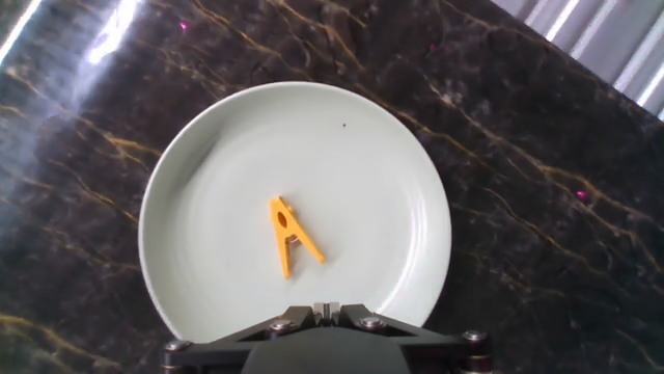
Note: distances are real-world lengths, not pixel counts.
Prompt: What is the Euclidean distance between point [231, 172] and point [580, 306]? A rough figure will do.
Response: 27 centimetres

Prompt: Range to point [60, 264]? A rough figure will do.
Response: 33 centimetres

Prompt: what is distance of point [519, 179] to the camera
A rough figure will do.
Response: 33 centimetres

